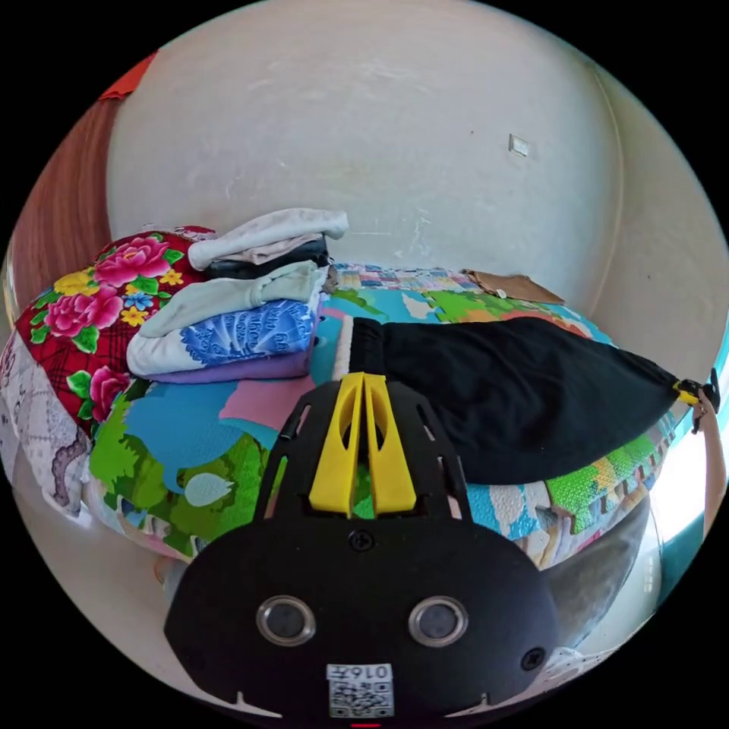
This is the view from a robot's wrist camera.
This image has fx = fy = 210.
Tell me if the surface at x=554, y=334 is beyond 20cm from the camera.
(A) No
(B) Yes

B

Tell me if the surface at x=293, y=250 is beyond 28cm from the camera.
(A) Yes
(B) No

A

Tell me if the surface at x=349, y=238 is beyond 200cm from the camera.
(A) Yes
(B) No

B

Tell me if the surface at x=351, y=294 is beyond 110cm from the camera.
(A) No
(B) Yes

A

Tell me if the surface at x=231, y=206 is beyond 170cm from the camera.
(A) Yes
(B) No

B

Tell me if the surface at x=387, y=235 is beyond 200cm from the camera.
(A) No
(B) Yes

A

